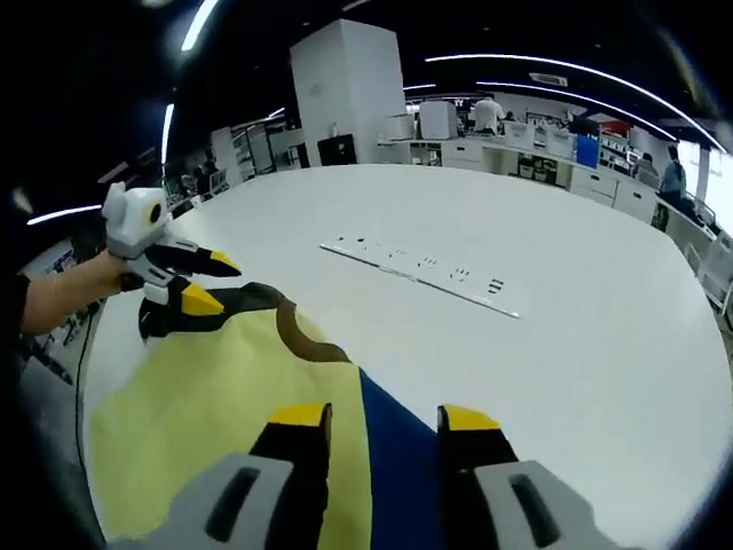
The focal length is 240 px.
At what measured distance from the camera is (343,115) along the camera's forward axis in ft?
6.969

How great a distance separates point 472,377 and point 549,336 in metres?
0.088

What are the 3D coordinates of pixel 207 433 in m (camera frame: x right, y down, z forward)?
(-0.139, 0.115, 0.135)

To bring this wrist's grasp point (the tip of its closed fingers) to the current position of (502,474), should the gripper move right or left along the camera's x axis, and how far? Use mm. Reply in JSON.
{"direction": "right", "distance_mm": 25}

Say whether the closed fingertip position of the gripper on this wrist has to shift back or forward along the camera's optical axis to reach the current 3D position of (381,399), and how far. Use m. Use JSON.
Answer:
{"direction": "forward", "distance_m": 0.020}

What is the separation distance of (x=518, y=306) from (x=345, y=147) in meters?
2.595

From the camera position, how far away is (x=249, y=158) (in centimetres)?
489.3

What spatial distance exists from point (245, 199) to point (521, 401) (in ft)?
3.476

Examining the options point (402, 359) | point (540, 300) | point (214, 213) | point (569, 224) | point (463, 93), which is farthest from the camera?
point (463, 93)

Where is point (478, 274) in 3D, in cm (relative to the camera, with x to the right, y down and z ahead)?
(11.3, -2.1, 25.7)

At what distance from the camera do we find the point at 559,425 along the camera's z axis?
0.115 m

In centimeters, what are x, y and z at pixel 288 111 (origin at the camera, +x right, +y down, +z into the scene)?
(-127.1, -254.4, 251.1)

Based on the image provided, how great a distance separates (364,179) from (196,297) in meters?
0.642

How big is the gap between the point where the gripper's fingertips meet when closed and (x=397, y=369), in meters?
0.052

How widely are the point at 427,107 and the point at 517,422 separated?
7.773 feet

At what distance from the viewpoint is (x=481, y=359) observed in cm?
17.4

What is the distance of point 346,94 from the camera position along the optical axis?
1.933 metres

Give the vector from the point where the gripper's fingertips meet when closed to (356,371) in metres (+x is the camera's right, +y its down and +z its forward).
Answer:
(-0.027, 0.001, 0.037)

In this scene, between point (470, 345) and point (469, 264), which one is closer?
point (470, 345)

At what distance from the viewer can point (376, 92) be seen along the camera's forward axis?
6.858 feet

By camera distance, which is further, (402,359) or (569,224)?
(569,224)

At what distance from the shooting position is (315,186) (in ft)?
2.424

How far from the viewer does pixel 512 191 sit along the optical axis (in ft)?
1.620

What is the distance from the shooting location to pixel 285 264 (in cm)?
33.6

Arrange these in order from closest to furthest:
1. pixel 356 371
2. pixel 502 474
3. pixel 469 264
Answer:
1. pixel 502 474
2. pixel 356 371
3. pixel 469 264

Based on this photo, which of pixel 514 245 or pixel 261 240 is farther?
pixel 261 240

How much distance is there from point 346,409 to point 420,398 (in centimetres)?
5.2
